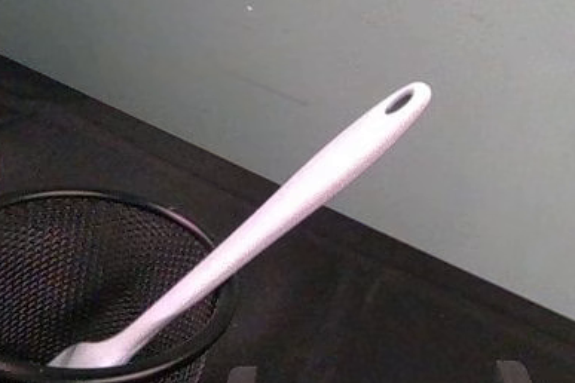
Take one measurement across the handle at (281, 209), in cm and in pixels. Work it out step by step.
Actual span ≈ 13.4 cm
Edge pixels: (119, 345), (429, 88)
Span in the image = √((429 - 119)² + (345 - 88)²) = 403 px
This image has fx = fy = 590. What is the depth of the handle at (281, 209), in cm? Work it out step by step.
Distance = focal length × actual span / span in the image = 590 × 13.4 / 403 = 19.6 cm
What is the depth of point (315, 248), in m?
0.40
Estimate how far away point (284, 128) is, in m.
0.79
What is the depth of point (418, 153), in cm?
74.1
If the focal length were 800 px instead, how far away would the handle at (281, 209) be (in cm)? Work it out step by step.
Distance = focal length × actual span / span in the image = 800 × 13.4 / 403 = 26.6 cm
